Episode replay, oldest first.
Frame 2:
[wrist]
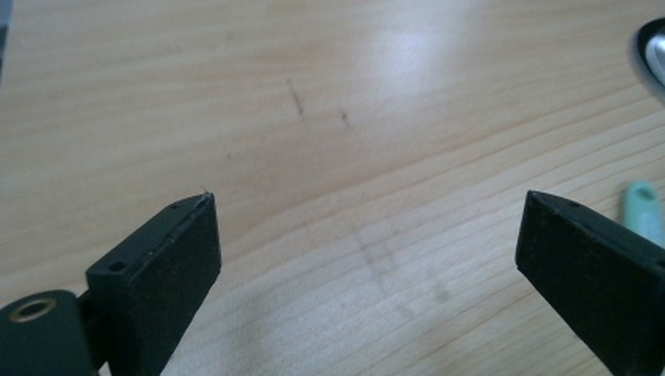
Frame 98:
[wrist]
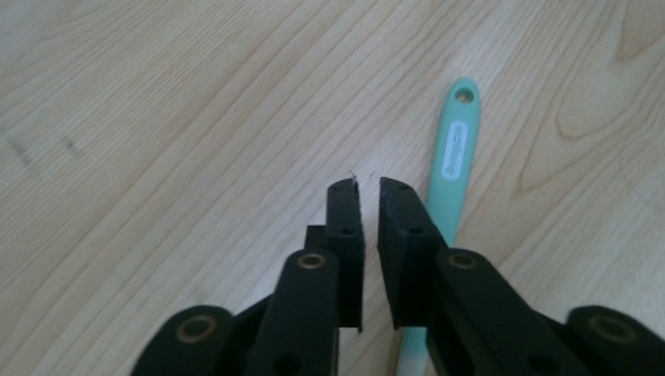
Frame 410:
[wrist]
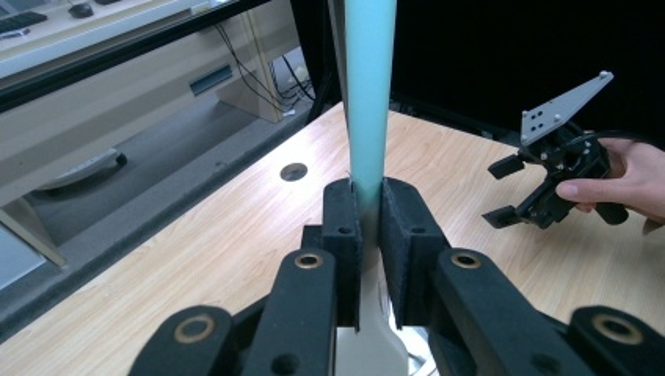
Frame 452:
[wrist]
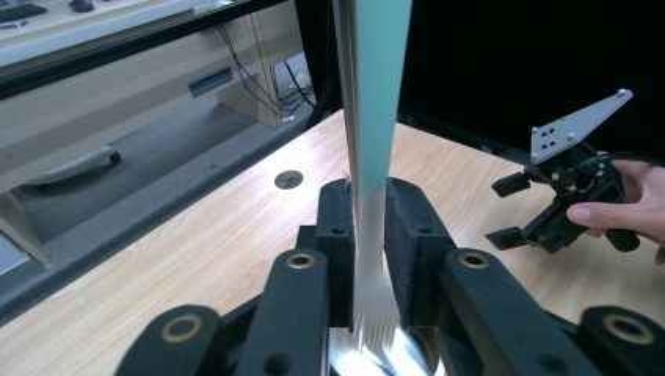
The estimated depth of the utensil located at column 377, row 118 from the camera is 9 cm.
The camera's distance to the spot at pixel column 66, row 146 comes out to 123 cm.
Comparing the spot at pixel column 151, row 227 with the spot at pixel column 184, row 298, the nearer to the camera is the spot at pixel column 184, row 298.
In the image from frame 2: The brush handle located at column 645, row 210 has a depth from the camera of 16 cm.
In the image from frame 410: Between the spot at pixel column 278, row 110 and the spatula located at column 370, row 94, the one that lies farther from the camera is the spot at pixel column 278, row 110.
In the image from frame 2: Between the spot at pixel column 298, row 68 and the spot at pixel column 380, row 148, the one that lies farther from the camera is the spot at pixel column 298, row 68.
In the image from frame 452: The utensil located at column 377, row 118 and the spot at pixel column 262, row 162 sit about 56 cm from each other.
